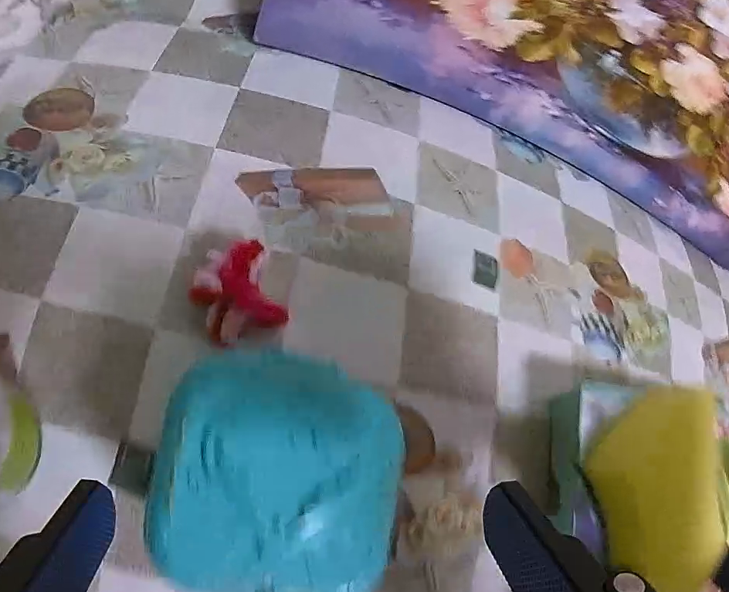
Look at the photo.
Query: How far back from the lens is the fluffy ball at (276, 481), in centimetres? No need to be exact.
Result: The z-distance from the camera to the fluffy ball at (276, 481) is 13 centimetres.
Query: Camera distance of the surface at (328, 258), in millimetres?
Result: The distance from the camera to the surface at (328, 258) is 272 millimetres.
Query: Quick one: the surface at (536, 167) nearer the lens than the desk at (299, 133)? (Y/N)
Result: N.
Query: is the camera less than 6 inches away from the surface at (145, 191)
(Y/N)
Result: N.
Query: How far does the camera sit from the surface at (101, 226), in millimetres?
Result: The camera sees the surface at (101, 226) at a depth of 233 millimetres.
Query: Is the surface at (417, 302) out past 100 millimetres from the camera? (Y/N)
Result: Y.
